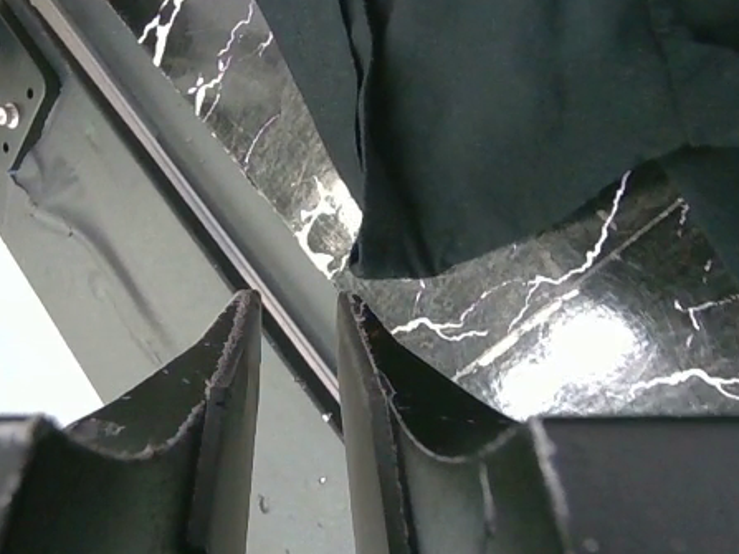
Input: Could you estimate how far the hem seen at <496, 210> is from the fingertips of the gripper? Answer in inches. Round it.
Output: My estimate: 4 in.
